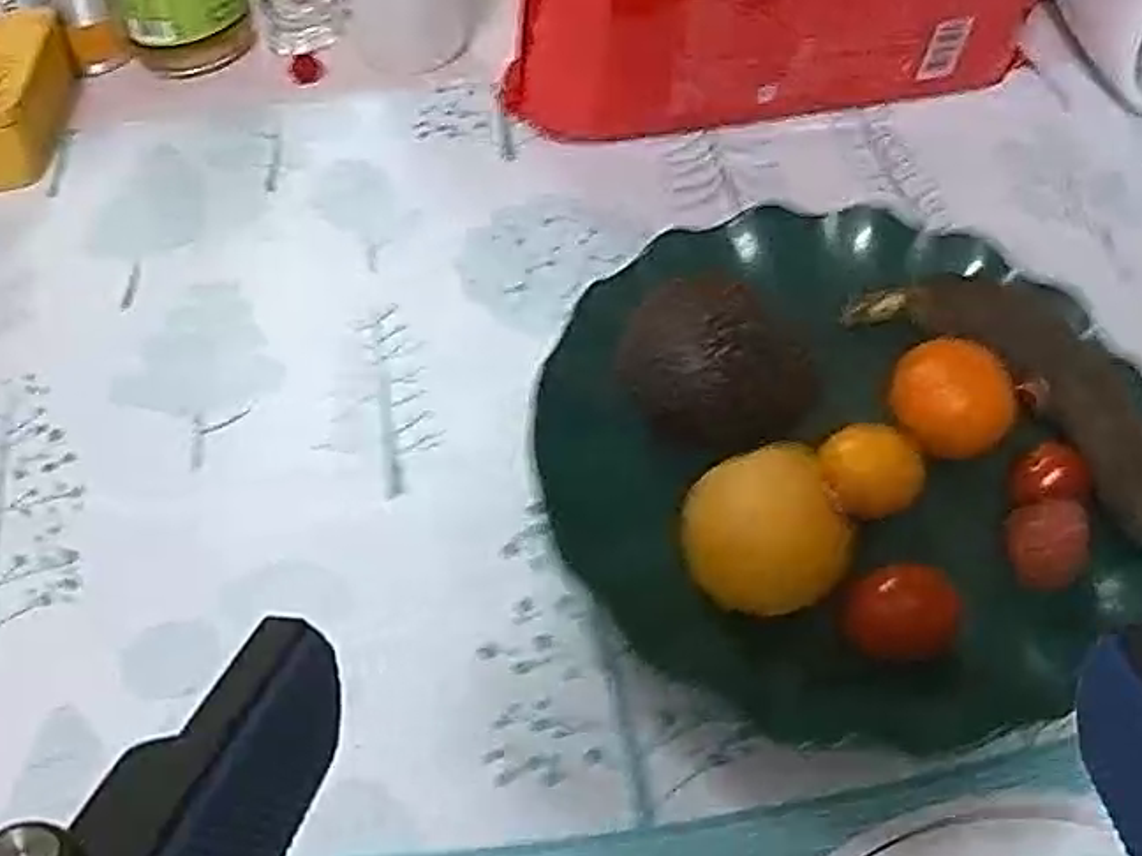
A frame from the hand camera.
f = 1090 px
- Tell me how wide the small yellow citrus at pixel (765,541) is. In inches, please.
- 1.9 in
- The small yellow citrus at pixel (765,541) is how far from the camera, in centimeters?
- 32.3 cm
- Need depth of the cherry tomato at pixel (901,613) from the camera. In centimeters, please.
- 32.8 cm
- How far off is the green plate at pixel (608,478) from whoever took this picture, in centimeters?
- 37.1 cm
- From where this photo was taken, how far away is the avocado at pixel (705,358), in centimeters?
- 35.7 cm
